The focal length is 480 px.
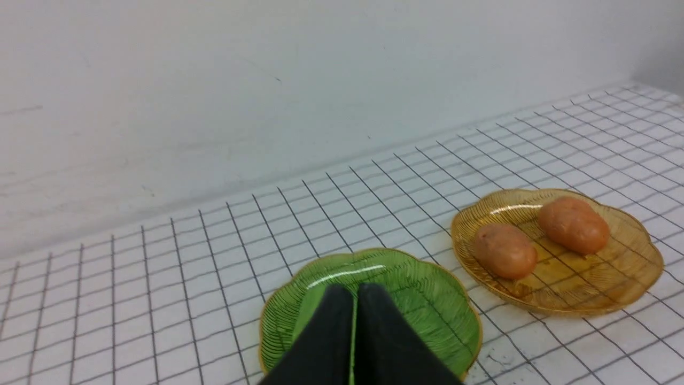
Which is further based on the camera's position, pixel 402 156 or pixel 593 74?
pixel 593 74

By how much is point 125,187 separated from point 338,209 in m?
0.355

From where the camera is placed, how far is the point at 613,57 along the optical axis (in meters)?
1.075

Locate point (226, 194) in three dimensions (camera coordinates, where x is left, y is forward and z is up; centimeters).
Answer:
(21.1, 86.9, 0.6)

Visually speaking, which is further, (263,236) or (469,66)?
(469,66)

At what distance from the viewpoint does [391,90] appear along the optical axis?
0.904m

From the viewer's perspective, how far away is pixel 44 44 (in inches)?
25.74

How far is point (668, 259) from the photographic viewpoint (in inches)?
25.11

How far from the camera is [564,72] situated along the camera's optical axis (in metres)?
1.046

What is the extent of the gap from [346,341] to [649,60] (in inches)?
51.30

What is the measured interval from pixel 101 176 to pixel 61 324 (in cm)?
24.5

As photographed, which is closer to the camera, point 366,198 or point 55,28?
point 55,28

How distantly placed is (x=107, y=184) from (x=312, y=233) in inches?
13.65

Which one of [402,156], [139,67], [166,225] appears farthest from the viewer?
[402,156]

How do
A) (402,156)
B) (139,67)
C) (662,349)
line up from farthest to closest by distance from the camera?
(402,156) → (139,67) → (662,349)

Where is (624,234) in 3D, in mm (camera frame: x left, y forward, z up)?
(-377, 652, -48)

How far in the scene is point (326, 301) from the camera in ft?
0.331

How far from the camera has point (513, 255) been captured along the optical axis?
0.589m

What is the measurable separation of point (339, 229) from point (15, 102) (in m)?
0.495

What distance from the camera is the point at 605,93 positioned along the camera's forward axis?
3.562 ft

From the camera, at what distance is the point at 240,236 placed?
76.0 centimetres

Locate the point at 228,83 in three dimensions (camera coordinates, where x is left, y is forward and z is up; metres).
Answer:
(0.186, 0.780, 0.185)

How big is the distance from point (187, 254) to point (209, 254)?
0.114 feet
